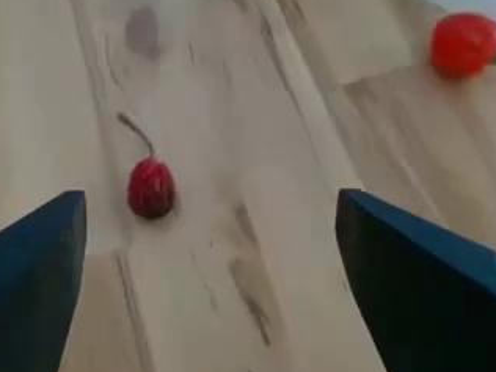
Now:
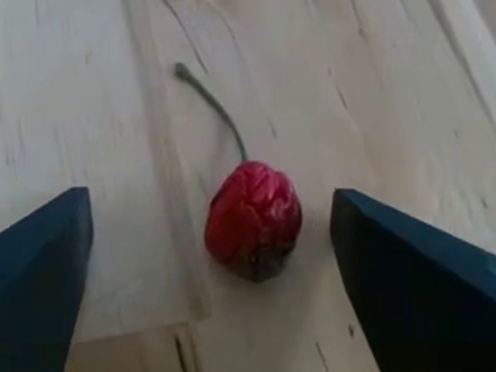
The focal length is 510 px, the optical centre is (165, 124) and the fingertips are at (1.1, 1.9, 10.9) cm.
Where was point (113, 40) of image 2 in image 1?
[86, 105]
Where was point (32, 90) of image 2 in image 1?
[45, 139]
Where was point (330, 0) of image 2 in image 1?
[211, 66]
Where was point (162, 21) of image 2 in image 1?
[112, 91]
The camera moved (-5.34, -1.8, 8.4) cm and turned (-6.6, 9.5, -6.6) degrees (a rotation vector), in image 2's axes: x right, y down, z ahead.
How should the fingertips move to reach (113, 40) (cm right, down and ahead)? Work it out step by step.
In image 1: (86, 105)
Lens distortion: small
With the camera's turn undone = (86, 105) rotated by (6.6, -9.5, 6.6) degrees = (1, 29)
Parallax in x = 1 - 113 = -112 px
Pixels from centre = 1 - 165 = -164 px
Depth = (focal length × move right - pixels from centre × move ahead) / parallax = (510 × (-5.34) - (-164) × 8.4) / (-112) = (-2723.4 - (-1377.6)) / (-112) = -1345.8 / (-112) = 12.0 cm
Right of the camera = (x - centre x) × depth / focal length = (113 - 165) × 12.0 / 510 = -1.2 cm
Down from the camera = (y - centre y) × depth / focal length = (40 - 124) × 12.0 / 510 = -2.0 cm
From the fingertips = (right, down, depth) - fingertips = (-1.2, -2.0, 12.0) - (1.1, 1.9, 10.9) = (-2.3, -3.9, 1.1) cm
If I closed now, would that point be between the fingertips? no
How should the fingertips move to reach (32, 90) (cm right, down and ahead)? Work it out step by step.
In image 1: (45, 139)
Lens distortion: small
With the camera's turn undone = (45, 139) rotated by (6.6, -9.5, 6.6) degrees = (-47, 59)
Parallax in x = -47 - 32 = -79 px
Pixels from centre = -47 - 165 = -212 px
Depth = (focal length × move right - pixels from centre × move ahead) / parallax = (510 × (-5.34) - (-212) × 8.4) / (-79) = (-2723.4 - (-1780.8)) / (-79) = -942.6 / (-79) = 11.9 cm
Right of the camera = (x - centre x) × depth / focal length = (32 - 165) × 11.9 / 510 = -3.1 cm
Down from the camera = (y - centre y) × depth / focal length = (90 - 124) × 11.9 / 510 = -0.8 cm
From the fingertips = (right, down, depth) - fingertips = (-3.1, -0.8, 11.9) - (1.1, 1.9, 10.9) = (-4.2, -2.7, 1.0) cm
If I closed now, would that point be between the fingertips? no
